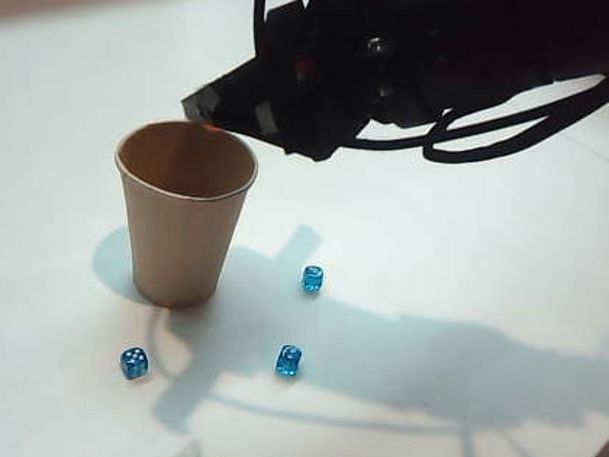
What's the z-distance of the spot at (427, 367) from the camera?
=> It's roughly 15.6 inches from the lens.
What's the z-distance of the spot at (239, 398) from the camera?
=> It's roughly 13.9 inches from the lens.
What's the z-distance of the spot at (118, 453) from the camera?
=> It's roughly 12.4 inches from the lens.
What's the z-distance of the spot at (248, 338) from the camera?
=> It's roughly 15.1 inches from the lens.
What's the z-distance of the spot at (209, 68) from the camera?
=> It's roughly 24.3 inches from the lens.
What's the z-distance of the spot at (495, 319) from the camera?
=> It's roughly 17.3 inches from the lens.
